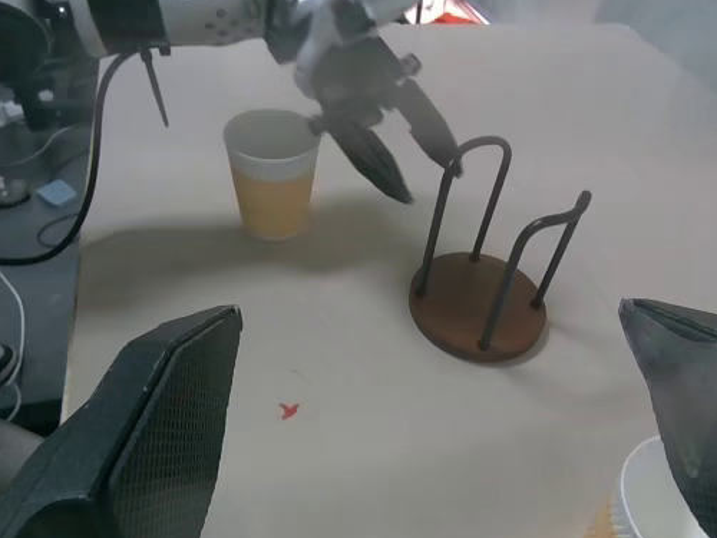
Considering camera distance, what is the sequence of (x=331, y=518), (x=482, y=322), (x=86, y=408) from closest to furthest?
(x=86, y=408), (x=331, y=518), (x=482, y=322)

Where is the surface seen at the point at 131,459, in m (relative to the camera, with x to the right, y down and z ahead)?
(-0.025, 0.021, 0.064)

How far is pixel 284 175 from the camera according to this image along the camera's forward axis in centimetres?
42.0

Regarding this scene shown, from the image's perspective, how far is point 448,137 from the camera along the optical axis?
0.39 m

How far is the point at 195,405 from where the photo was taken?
0.264 feet

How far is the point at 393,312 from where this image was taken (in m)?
0.42

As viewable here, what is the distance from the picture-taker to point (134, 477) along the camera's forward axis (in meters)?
0.06

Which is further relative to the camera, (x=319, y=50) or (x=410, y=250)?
(x=410, y=250)

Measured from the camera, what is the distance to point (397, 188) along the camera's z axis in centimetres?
39.4

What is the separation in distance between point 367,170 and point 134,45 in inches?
6.71

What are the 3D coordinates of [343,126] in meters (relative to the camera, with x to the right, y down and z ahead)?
(-0.009, -0.093, 0.375)

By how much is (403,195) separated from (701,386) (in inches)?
12.96

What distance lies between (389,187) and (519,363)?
0.16 meters

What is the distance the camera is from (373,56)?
34.6 cm

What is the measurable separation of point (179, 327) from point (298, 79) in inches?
12.14

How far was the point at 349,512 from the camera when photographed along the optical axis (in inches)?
12.43

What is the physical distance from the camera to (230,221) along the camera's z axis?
18.68 inches

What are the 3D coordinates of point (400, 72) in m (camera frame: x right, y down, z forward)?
(0.028, -0.125, 0.361)

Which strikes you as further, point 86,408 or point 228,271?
point 228,271

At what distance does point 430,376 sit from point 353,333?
62 millimetres

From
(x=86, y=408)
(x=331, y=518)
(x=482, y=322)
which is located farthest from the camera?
(x=482, y=322)

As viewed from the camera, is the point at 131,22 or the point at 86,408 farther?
the point at 131,22

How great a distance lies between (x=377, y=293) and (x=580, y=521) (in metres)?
0.20
